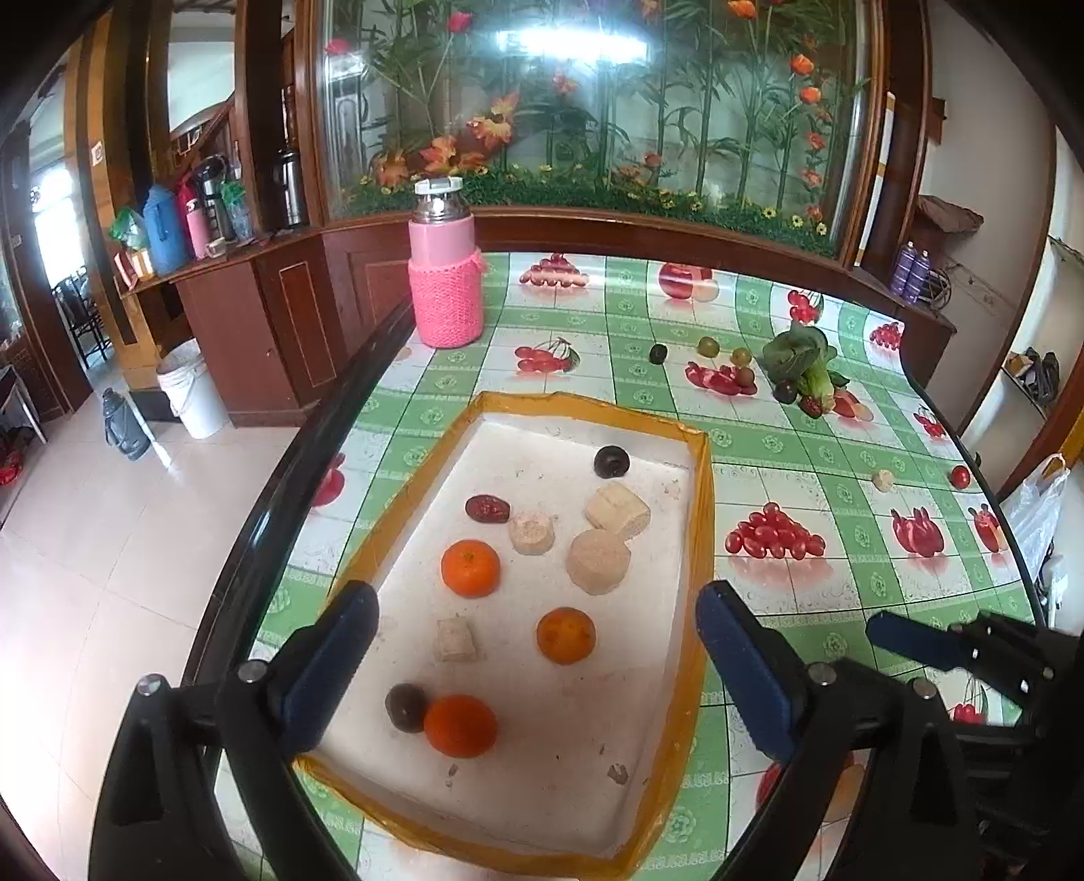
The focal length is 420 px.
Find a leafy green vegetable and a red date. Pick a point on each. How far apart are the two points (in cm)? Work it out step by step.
Leafy green vegetable: at (803, 363), depth ≈ 37.8 cm
Red date: at (486, 509), depth ≈ 27.4 cm
Gap in the image plane ≈ 35.5 cm
Depth gap = 37.8 − 27.4 = 10.4 cm
Distance = √(gap in the image plane² + depth gap²) = √(35.5² + 10.4²) = 37.0 cm
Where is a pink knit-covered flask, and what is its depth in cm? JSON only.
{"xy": [446, 272], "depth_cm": 37.3}
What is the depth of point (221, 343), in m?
1.15
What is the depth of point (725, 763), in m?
0.17
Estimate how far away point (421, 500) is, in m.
0.28
